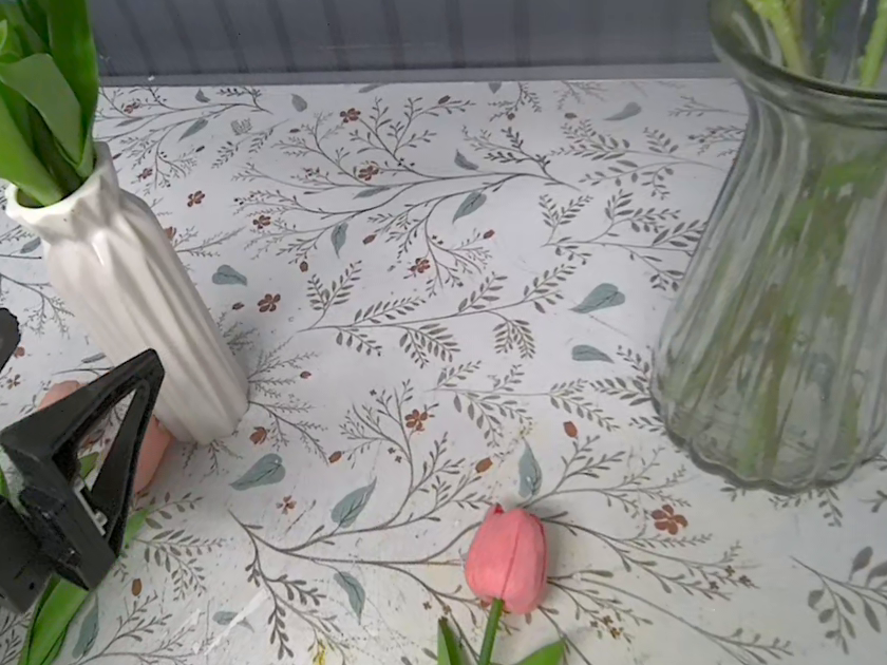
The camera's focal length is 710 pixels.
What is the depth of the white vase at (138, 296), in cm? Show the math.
Real size ≈ 5.5 cm
Edge pixels: (87, 329), (184, 268)
Apparent size = √((184 − 87)² + (329 − 268)²) = 115 px
Depth = focal length × real size ÷ apparent size = 710 × 5.5 ÷ 115 = 34.0 cm
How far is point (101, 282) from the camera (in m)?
0.34
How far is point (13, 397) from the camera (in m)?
0.51
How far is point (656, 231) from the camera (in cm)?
45.1
